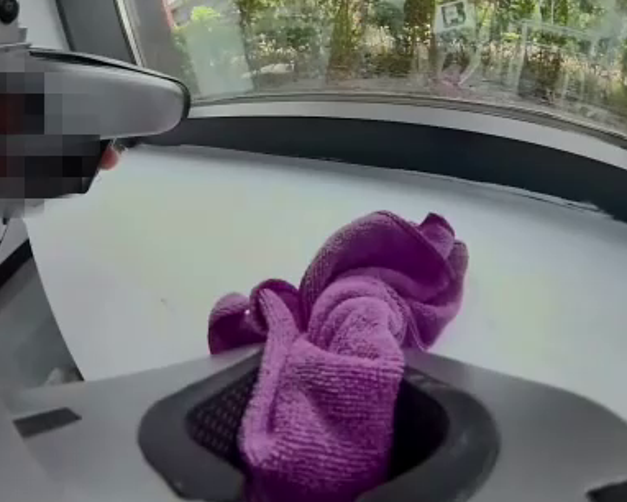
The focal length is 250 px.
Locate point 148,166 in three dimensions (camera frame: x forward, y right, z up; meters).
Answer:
(0.355, -0.276, 0.133)

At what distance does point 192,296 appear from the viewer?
6.83 inches

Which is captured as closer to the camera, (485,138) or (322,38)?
(485,138)

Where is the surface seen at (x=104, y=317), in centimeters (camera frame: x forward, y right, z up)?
(17.1, -17.1, -5.9)

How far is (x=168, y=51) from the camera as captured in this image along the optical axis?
36.3 cm

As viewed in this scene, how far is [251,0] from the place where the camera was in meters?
0.239

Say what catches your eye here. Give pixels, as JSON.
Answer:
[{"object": "cloth", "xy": [350, 355]}]

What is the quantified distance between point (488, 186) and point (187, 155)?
0.404 metres

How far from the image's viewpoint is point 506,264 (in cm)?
14.2

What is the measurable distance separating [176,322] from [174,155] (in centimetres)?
32.0

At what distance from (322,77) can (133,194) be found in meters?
0.306

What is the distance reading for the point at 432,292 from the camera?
0.402 feet

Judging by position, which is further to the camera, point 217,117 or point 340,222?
point 217,117

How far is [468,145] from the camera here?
0.177 metres

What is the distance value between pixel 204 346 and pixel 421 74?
32.9 centimetres

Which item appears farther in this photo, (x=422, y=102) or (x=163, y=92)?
(x=422, y=102)

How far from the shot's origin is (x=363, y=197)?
211mm

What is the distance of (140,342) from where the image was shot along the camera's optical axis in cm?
15.4
